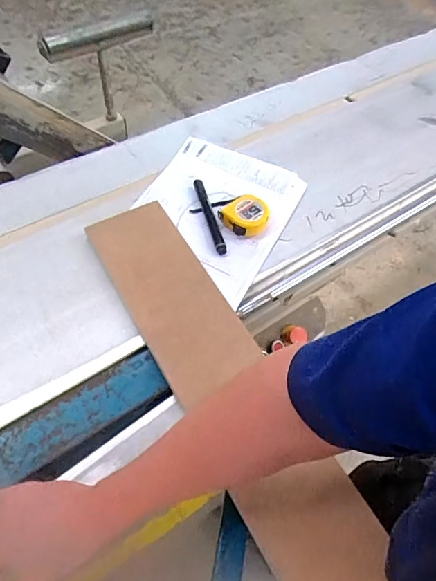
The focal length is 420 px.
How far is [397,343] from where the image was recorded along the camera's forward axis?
0.835 ft

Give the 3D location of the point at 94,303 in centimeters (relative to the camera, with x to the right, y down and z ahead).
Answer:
(-17.1, 1.7, 58.7)

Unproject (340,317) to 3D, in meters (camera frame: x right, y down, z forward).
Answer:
(0.484, 0.105, 1.670)

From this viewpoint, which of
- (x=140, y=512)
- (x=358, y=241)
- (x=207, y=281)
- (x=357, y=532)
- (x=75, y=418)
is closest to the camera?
(x=140, y=512)

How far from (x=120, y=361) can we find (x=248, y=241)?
0.259 metres

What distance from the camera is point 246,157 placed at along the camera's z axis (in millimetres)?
755

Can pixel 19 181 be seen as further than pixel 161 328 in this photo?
Yes

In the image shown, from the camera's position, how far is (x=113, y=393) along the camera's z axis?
0.523 m

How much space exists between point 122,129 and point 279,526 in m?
1.107

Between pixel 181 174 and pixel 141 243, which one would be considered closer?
pixel 141 243

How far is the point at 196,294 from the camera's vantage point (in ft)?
1.894

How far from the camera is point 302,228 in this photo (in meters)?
0.673

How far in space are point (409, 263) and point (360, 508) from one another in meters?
1.516

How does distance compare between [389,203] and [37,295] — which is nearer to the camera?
[37,295]

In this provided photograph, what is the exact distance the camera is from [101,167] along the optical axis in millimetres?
720

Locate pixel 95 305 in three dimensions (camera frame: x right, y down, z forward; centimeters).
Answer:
(-16.9, 2.0, 58.5)

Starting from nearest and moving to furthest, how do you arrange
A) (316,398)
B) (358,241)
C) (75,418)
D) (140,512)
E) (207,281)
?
(316,398) → (140,512) → (75,418) → (207,281) → (358,241)

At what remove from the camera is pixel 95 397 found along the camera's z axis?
51.8 centimetres

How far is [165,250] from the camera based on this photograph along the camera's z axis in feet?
1.988

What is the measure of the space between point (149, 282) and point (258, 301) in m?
0.164

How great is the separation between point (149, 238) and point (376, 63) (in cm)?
76.4

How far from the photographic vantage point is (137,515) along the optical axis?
398 millimetres

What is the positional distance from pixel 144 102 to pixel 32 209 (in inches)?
78.52
